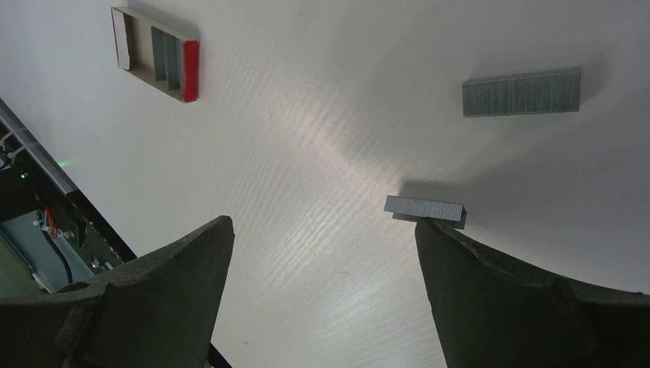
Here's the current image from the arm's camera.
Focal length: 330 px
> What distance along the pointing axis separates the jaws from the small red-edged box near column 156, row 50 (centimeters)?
Approx. 11.0 cm
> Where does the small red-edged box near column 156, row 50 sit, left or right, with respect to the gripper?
Left
